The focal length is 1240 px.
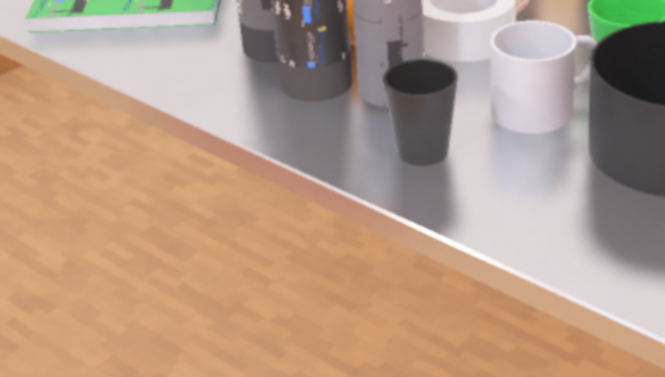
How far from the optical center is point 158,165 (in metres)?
2.963

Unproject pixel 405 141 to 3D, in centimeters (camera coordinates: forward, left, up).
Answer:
(116.6, -6.8, 4.4)

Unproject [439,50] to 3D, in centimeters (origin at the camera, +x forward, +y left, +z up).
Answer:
(134.3, -11.6, 15.0)

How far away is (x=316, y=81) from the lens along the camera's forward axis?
1.277m

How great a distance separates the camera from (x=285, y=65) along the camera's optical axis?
1281 millimetres

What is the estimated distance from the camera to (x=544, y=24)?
1229mm

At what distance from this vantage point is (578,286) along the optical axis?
3.330 feet

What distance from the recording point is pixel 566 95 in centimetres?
120.2

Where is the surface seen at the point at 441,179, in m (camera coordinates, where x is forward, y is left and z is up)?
(1.158, -0.101, 0.009)

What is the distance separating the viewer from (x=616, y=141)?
111.0 centimetres

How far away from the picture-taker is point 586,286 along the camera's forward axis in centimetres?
101.4

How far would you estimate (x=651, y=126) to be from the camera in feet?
3.518
